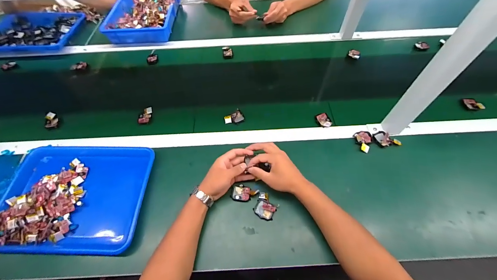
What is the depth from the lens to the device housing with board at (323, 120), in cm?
64.3
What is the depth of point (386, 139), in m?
0.592
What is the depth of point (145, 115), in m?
0.652
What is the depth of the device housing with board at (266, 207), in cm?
51.5
